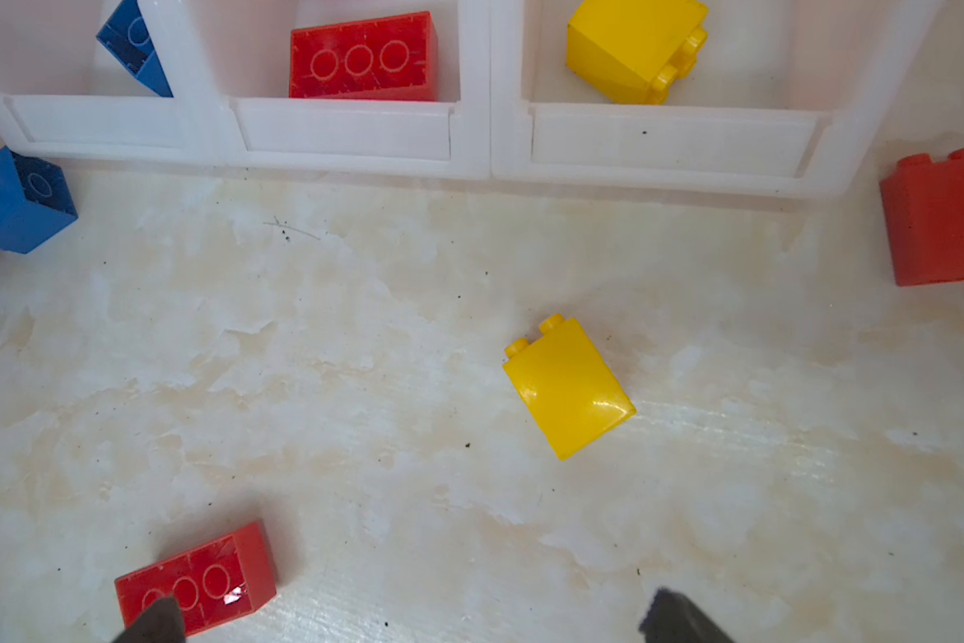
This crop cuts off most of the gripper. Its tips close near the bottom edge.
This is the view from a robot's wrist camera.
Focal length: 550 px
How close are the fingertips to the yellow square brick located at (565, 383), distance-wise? 0.122 m
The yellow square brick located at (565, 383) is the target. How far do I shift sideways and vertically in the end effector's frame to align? right: 0.057 m; down: 0.024 m
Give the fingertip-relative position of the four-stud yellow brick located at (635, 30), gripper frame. right: 0.083 m; up: 0.082 m; forward: 0.161 m
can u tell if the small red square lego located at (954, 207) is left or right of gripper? right
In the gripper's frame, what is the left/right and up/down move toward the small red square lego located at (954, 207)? right: 0.188 m; up: 0.031 m
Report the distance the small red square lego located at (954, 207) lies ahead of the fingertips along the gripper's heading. 0.121 m
